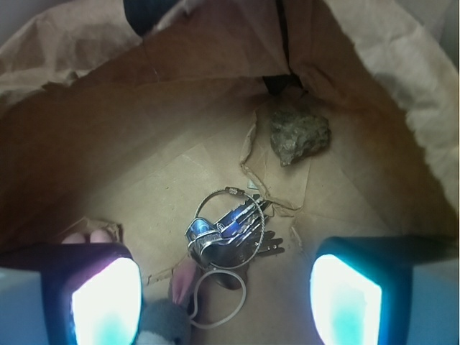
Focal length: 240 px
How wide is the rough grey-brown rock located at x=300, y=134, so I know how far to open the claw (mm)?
34mm.
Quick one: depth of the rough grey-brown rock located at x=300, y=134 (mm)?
130mm.
